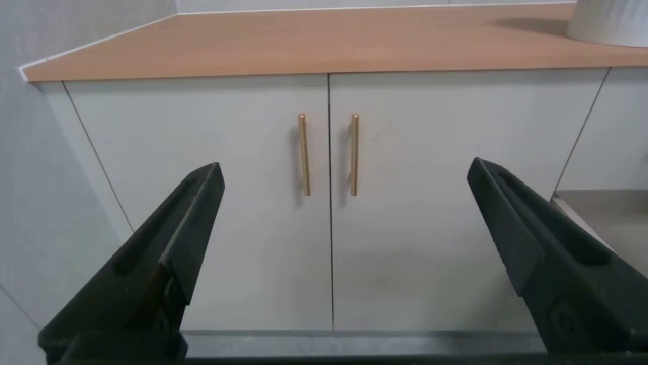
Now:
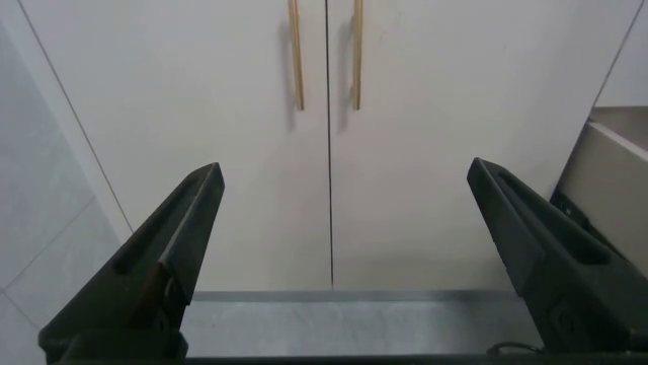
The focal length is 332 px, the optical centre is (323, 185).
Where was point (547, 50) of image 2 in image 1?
[514, 148]
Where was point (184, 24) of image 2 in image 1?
[209, 129]
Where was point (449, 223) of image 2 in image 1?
[436, 276]
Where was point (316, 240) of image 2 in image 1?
[318, 289]
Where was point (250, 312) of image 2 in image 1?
[258, 346]
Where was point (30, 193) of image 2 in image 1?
[75, 263]
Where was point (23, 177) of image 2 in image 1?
[70, 251]
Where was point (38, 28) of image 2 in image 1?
[87, 131]
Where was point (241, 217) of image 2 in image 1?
[253, 271]
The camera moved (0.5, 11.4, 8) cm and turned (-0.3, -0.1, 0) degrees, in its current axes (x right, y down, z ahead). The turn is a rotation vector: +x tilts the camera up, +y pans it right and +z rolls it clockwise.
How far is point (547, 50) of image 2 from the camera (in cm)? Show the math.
Match in image 1: (514, 148)
Lens distortion: small
Without the rotation = (514, 148) rotated by (0.3, 0.1, 0) degrees = (515, 146)
Disparity in y = 146 - 50 = 96 px
Pixels from centre = 146 - 185 = -39 px
Depth = (focal length · move down - pixels from centre · move ahead) / disparity = (332 · 11.4 - (-39) · 8) / 96 = (3784.8 - (-312)) / 96 = 4096.8 / 96 = 42.7 cm
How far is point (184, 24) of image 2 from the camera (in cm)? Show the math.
Match in image 1: (209, 129)
Lens distortion: small
Without the rotation = (209, 129) rotated by (0.3, 0.1, 0) degrees = (210, 127)
Disparity in y = 127 - 24 = 103 px
Pixels from centre = 127 - 185 = -58 px
Depth = (focal length · move down - pixels from centre · move ahead) / disparity = (332 · 11.4 - (-58) · 8) / 103 = (3784.8 - (-464)) / 103 = 4248.8 / 103 = 41.3 cm
